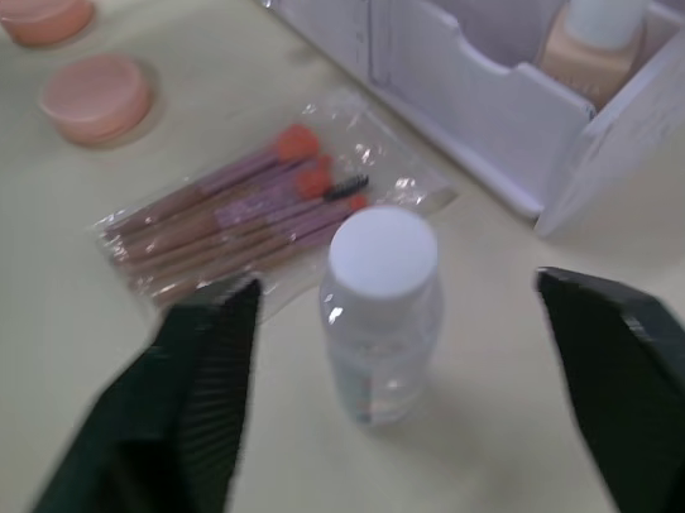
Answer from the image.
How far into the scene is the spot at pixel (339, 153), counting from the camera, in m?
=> 0.250 meters
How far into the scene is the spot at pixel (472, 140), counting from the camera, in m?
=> 0.223 meters
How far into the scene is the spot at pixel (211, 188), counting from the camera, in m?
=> 0.240 meters
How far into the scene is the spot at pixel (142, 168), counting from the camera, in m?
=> 0.252 meters
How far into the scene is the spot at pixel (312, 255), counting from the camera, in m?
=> 0.220 meters
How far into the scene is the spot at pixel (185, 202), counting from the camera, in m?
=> 0.236 meters
